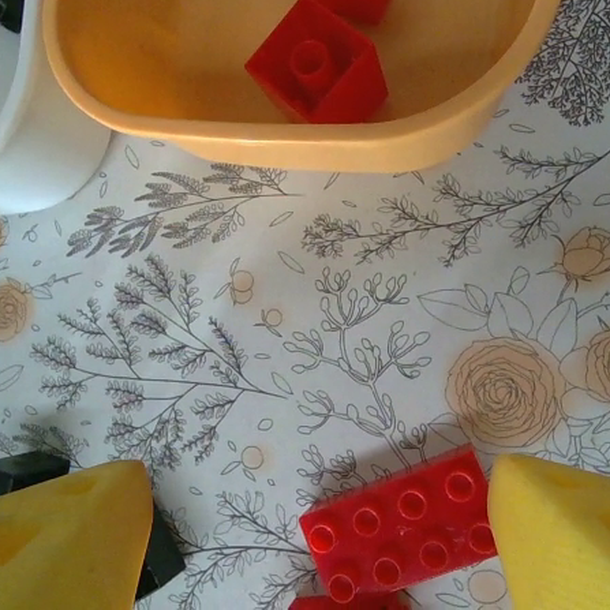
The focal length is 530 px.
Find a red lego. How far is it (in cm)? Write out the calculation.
Pixel: (407, 526)
Endpoints: (384, 479), (422, 580)
Apparent size = √((422 - 384)² + (580 - 479)²) = 108 px
Actual size ≈ 3.3 cm
Depth = focal length · actual size / apparent size = 530 · 3.3 / 108 = 16.2 cm
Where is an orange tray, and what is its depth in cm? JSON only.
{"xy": [283, 130], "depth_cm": 14.9}
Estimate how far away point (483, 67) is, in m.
0.20
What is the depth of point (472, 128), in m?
0.18
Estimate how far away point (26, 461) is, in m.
0.22
